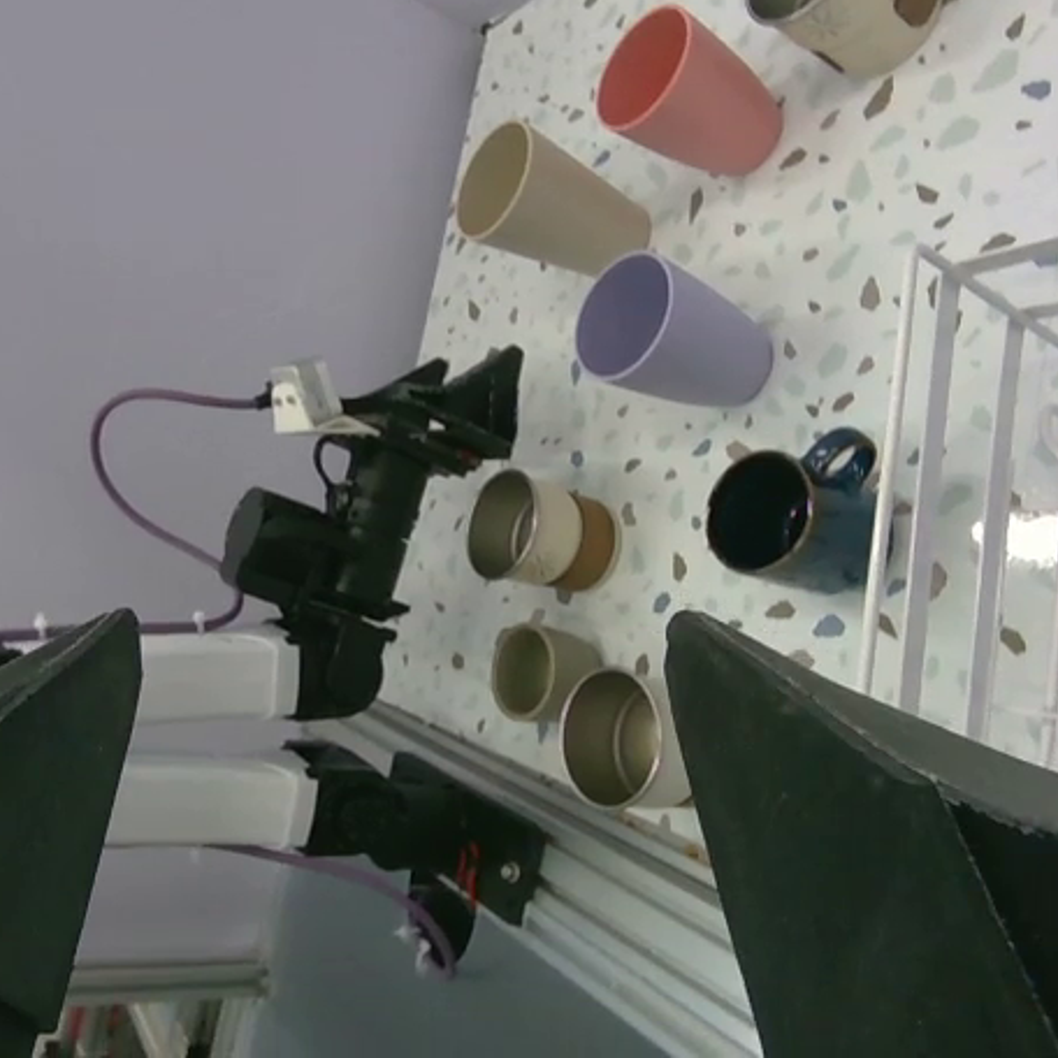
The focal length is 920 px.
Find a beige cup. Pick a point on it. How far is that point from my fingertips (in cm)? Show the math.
Where the fingertips would meet: pixel (401, 625), depth ≈ 14.9 cm
Beige cup: pixel (527, 200), depth ≈ 61.0 cm
Ahead = object depth - fingertip depth = 61.0 - 14.9 = 46.1 cm
Right of the fingertips ≈ 8.0 cm
Down from the fingertips ≈ -22.8 cm
Distance = √(ahead² + right² + down²) = √(46.1² + 8.0² + (-22.8)²) = 52.0 cm
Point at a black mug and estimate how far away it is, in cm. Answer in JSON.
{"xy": [780, 495], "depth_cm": 48.1}
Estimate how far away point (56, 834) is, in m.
0.115
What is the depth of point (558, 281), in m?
0.764
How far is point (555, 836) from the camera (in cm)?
62.6
